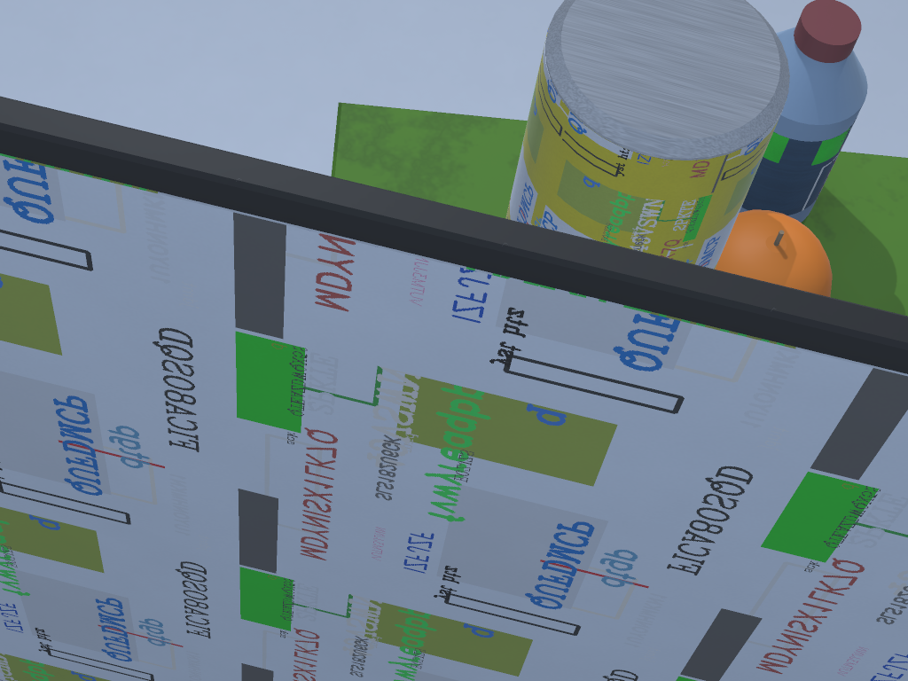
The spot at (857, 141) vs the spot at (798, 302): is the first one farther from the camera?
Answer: Yes.
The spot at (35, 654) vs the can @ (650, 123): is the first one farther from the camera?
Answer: Yes.
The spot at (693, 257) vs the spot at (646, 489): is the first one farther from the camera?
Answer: Yes.
